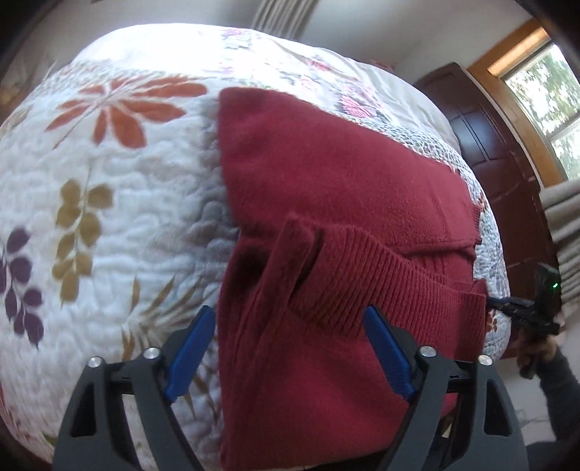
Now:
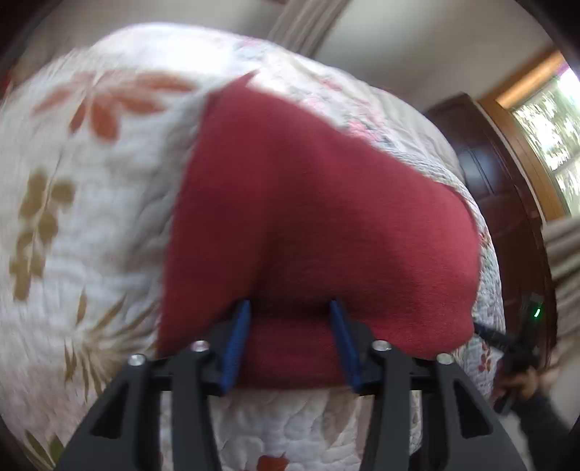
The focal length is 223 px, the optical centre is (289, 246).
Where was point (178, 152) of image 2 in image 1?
[202, 150]
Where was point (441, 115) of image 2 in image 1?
[431, 84]
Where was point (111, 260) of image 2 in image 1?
[158, 248]
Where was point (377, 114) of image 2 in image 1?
[368, 89]
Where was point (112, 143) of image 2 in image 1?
[140, 149]
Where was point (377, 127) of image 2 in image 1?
[369, 102]
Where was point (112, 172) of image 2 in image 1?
[145, 173]
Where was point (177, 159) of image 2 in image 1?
[202, 157]
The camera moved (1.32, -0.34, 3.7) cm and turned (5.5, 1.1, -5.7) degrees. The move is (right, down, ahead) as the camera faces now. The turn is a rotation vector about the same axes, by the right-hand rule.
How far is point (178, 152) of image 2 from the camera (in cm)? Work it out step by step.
In image 1: (202, 150)
Lens distortion: too large to triangulate
Estimated depth: about 15.3 cm
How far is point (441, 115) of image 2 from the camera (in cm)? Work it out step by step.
In image 1: (431, 84)
Lens distortion: too large to triangulate
Estimated depth: about 105.8 cm
